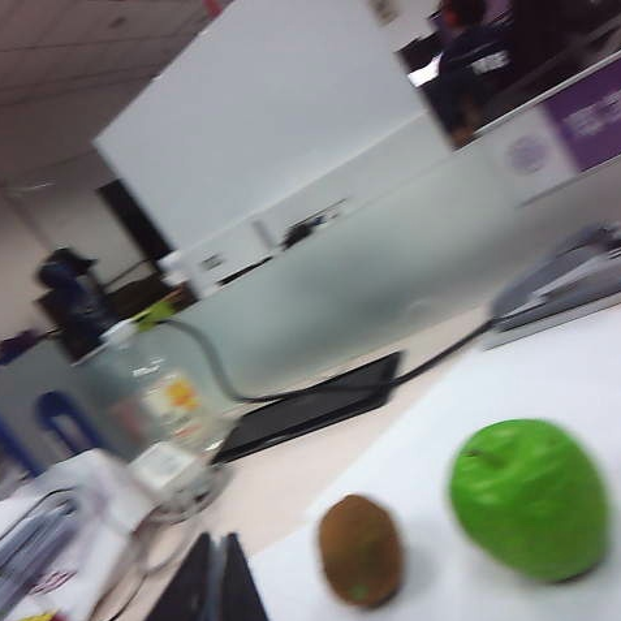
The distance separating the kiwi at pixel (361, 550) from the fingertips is 29 cm.
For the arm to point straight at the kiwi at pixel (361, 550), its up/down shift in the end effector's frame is 23 cm down.
